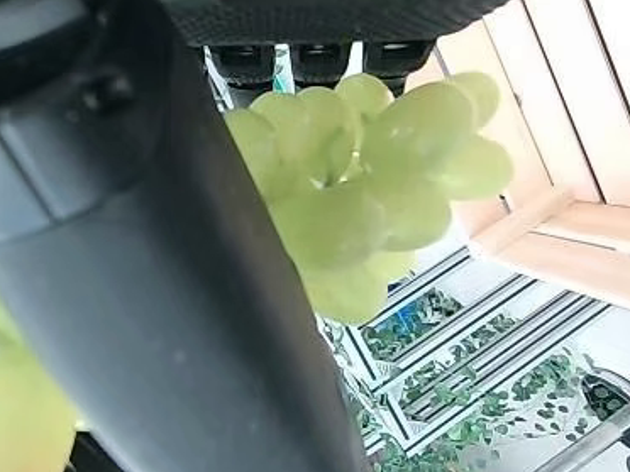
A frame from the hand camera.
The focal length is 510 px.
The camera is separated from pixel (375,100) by 14 cm.
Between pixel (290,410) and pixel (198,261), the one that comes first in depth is pixel (198,261).
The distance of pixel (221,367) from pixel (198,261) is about 2 cm.
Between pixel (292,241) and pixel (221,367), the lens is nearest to pixel (221,367).
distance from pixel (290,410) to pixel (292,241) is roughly 4 cm
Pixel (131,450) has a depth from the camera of 7 cm.
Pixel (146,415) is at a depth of 7 cm.
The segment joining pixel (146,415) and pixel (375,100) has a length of 10 cm.
